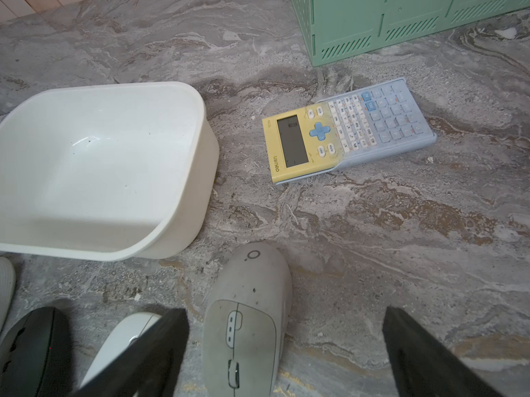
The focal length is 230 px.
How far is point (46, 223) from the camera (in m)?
0.268
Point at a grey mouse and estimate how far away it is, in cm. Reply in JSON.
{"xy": [249, 301], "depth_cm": 16.9}
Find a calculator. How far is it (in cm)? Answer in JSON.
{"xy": [360, 126], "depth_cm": 23.8}
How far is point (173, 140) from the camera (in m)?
0.288
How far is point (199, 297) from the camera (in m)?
0.214
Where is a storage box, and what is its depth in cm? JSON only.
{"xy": [351, 21], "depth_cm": 26.1}
